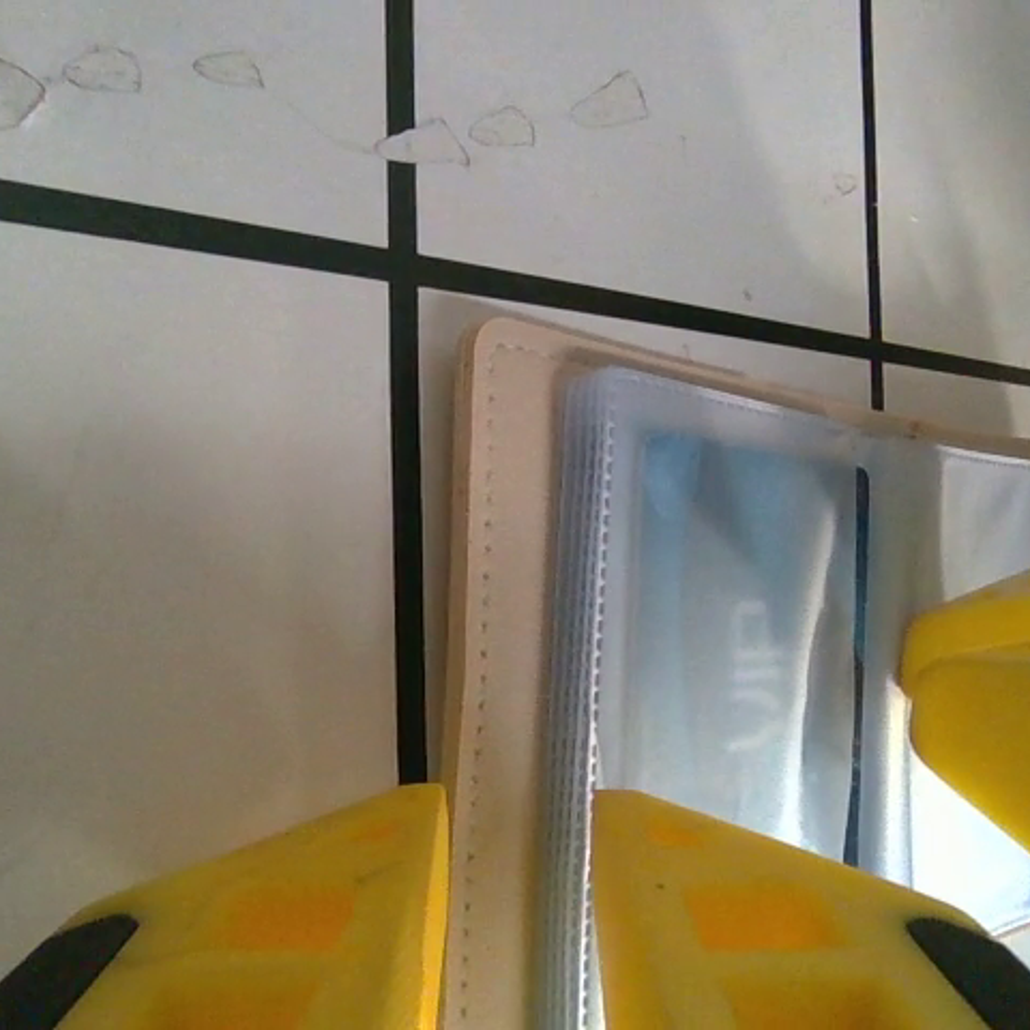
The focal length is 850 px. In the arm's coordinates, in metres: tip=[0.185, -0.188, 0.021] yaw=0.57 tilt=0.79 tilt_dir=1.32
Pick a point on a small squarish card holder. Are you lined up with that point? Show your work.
Small squarish card holder: at (505, 539)
Going straight down, the gripper lands at: (456, 802)
Offset right in the picture ≈ 0.007 m
Offset up in the picture ≈ 0.033 m
Picture right, in the arm's axes = (cos(yaw), sin(yaw)) = (cos(0.57), sin(0.57)) = (0.842, 0.540)
Picture up, in the arm's axes = (-sin(yaw), cos(yaw)) = (-0.540, 0.842)
Move = offset right × picture right + offset up × picture up = 0.007 × (0.842, 0.540) + 0.033 × (-0.540, 0.842) = (-0.012, 0.032) m
New position = tip + move = (0.185, -0.188) + (-0.012, 0.032) = (0.173, -0.156) m
Length of the move = √((-0.012)² + 0.032²) = 0.034 m
Lined up (within 0.02 m)? 0.034 ≥ 0.02, so no
